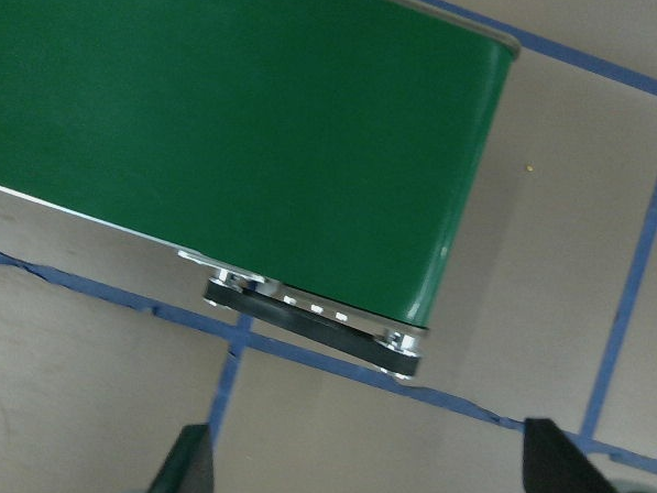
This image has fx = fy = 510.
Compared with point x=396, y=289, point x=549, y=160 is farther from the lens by 66 millimetres.
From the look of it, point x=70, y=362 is 327 millimetres from the camera.
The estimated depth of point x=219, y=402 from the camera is 331 millimetres.
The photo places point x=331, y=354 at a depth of 332 millimetres.
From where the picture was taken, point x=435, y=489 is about 339 millimetres away.
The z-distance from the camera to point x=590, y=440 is 342 millimetres.
